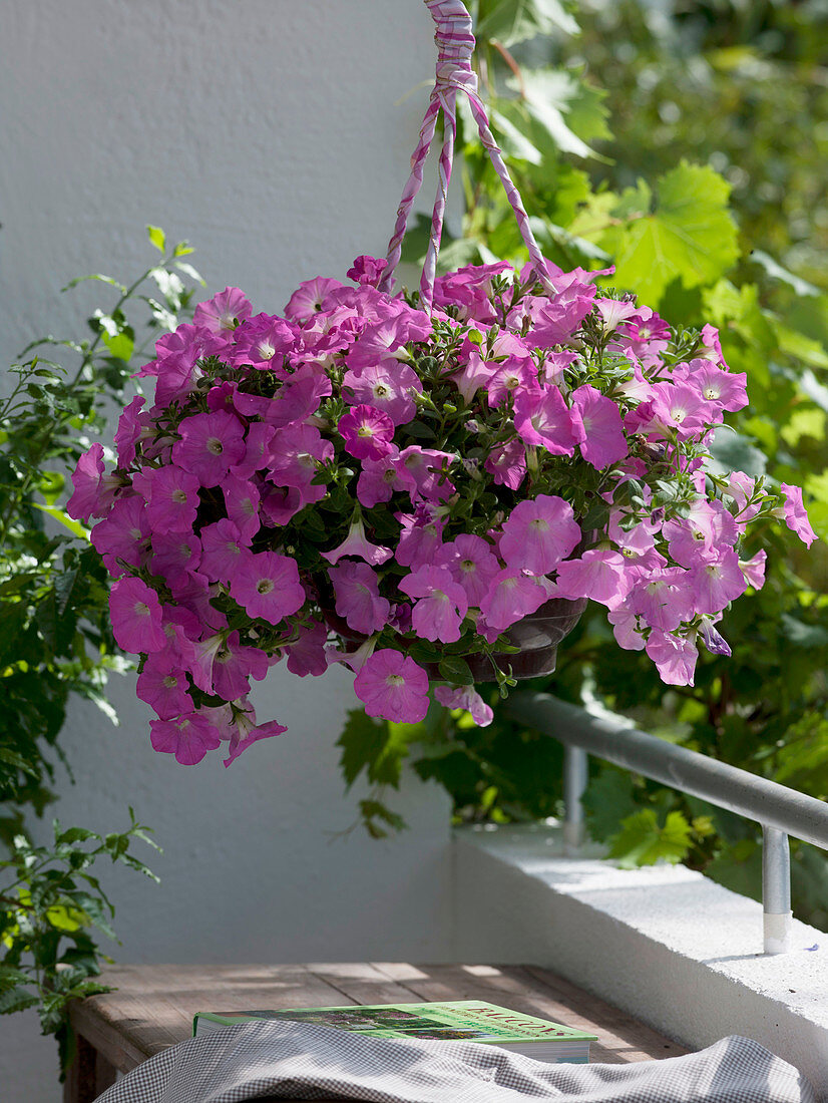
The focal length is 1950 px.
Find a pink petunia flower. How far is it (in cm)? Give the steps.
Pixel: (598, 428)
Endpoints: (585, 384), (610, 464)
Span in the image = √((610 - 585)² + (464 - 384)²) = 84 px
Physical span ≈ 5.6 cm
Depth = focal length × physical span / span in the image = 1950 × 5.6 / 84 = 130.0 cm
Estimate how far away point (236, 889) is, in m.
1.972
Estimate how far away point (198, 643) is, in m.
1.326
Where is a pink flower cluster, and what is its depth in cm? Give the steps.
Pixel: (415, 494)
Endpoints: (95, 543), (795, 488)
Span in the image = √((795 - 95)² + (543 - 488)²) = 702 px
Physical span ≈ 47.7 cm
Depth = focal length × physical span / span in the image = 1950 × 47.7 / 702 = 132.5 cm
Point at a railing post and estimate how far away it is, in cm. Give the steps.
Pixel: (776, 890)
Endpoints: (774, 827), (777, 953)
Span in the image = √((777 - 774)² + (953 - 827)²) = 126 px
Physical span ≈ 10.3 cm
Depth = focal length × physical span / span in the image = 1950 × 10.3 / 126 = 159.4 cm
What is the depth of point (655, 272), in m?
2.069
